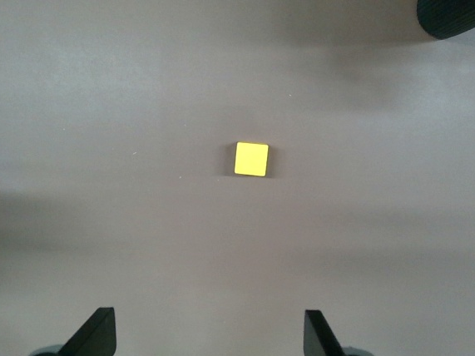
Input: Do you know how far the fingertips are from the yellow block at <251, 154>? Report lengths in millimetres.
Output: Roughly 371 millimeters
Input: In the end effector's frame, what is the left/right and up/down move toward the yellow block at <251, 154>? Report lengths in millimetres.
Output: Right by 42 millimeters, then up by 92 millimeters
